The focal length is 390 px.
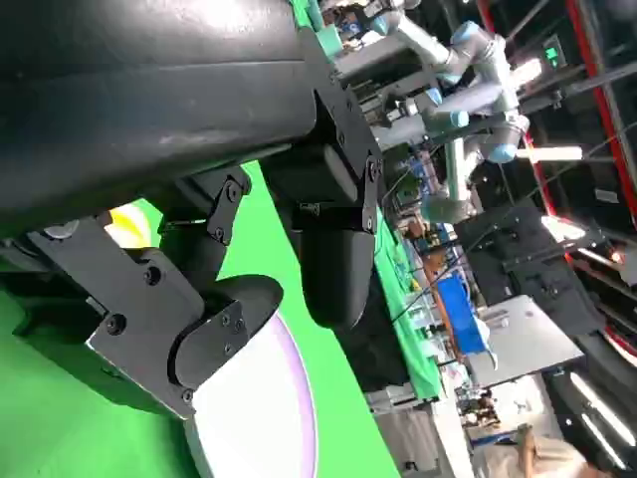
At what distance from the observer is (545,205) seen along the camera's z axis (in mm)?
4912

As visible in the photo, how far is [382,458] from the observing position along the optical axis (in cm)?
68.0

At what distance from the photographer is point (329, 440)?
0.492 metres

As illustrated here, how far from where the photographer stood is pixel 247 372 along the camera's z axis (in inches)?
14.07

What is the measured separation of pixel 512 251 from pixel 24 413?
10.400ft

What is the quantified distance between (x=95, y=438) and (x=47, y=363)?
46 millimetres

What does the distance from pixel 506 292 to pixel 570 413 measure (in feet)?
8.574

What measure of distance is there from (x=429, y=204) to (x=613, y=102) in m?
2.843

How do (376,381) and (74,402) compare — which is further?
(376,381)

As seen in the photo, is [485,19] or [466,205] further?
[485,19]

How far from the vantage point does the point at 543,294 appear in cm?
280.3

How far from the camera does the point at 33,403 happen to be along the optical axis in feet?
0.592

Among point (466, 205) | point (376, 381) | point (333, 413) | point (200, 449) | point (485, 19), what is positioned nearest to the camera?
point (200, 449)

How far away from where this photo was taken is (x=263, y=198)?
2.017ft

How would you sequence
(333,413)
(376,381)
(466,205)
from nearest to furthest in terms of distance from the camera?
(333,413), (376,381), (466,205)

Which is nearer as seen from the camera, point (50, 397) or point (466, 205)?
point (50, 397)

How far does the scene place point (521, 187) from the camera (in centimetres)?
466.8

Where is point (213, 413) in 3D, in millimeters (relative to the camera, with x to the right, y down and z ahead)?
(-82, 129, 290)

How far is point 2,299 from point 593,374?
5453 mm

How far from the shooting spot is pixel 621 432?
13.598 feet

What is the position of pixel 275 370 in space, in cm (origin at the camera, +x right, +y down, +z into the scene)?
(-5.0, 13.6, 40.7)

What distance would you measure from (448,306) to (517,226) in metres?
1.969

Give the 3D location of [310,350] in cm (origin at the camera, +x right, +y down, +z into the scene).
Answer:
(-1.9, 15.4, 55.0)
